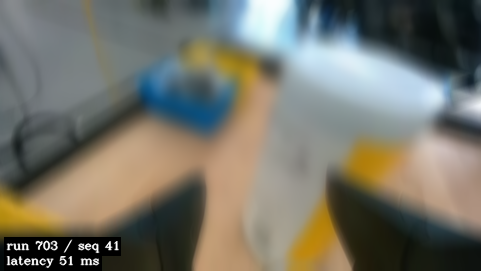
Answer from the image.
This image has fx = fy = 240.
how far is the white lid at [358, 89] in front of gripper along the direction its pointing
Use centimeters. approximately 4.0 cm
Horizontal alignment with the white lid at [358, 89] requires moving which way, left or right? right
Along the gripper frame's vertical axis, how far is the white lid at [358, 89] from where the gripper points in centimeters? up: 3.5 cm
